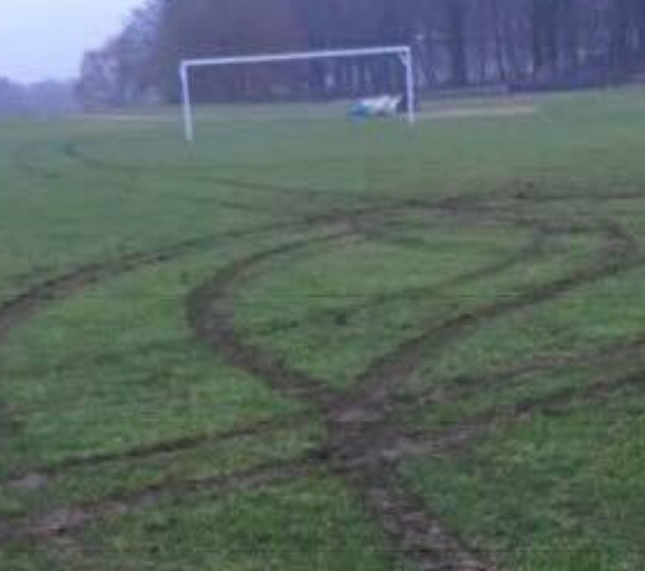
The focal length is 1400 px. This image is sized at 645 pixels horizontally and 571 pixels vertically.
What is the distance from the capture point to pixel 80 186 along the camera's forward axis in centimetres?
3513

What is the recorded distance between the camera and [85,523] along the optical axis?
897 cm

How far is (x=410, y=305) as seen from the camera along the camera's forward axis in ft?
51.1

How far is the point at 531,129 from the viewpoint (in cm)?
4855

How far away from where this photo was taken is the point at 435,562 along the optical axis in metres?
7.91

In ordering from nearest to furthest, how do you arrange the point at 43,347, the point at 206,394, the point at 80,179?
the point at 206,394 < the point at 43,347 < the point at 80,179

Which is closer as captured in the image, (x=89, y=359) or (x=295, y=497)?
(x=295, y=497)

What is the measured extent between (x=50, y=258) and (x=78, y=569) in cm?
1344

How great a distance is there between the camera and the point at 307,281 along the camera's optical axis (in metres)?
17.8

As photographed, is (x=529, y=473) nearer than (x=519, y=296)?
Yes

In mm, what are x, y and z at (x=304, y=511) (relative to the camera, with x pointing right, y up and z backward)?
(-111, -1443, -8941)

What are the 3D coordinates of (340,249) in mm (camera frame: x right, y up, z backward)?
(262, 531, -20643)

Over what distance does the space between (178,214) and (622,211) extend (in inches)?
341

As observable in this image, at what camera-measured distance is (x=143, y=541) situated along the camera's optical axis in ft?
28.1

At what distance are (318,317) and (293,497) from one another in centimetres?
614

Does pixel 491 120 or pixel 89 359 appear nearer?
pixel 89 359

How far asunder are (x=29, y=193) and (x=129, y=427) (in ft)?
76.4

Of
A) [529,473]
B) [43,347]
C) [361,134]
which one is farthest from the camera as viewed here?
[361,134]

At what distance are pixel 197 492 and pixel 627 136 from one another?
33.1 meters

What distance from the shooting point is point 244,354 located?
13695 millimetres

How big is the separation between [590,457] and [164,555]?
312 centimetres

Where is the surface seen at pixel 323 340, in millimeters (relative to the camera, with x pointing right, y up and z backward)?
(14, -550, -14025)

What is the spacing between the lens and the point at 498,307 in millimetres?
15205
